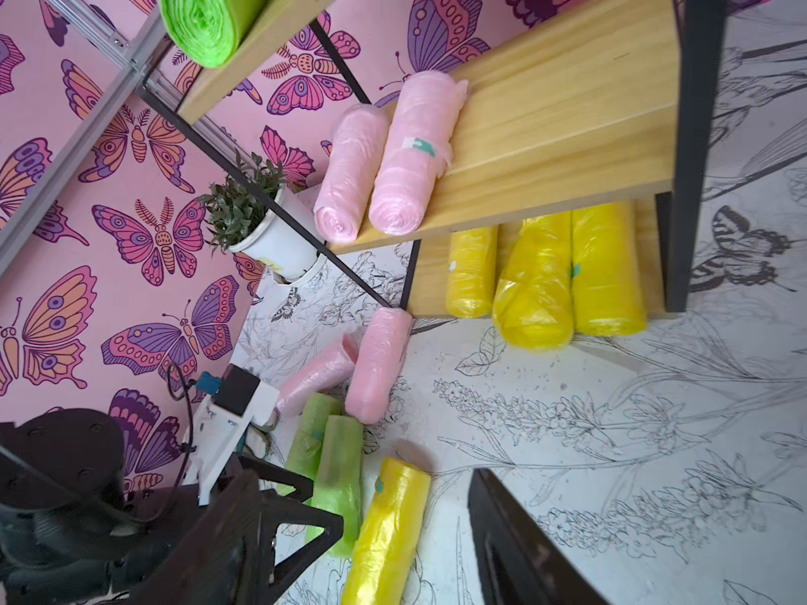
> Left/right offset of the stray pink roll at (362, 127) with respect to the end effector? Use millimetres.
3 mm to the left, approximately.
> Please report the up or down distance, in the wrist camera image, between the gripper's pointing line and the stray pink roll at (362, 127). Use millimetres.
Move 77 mm up.
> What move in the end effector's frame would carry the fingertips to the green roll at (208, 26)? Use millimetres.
You'd move 91 mm to the left, 131 mm up and 177 mm forward.
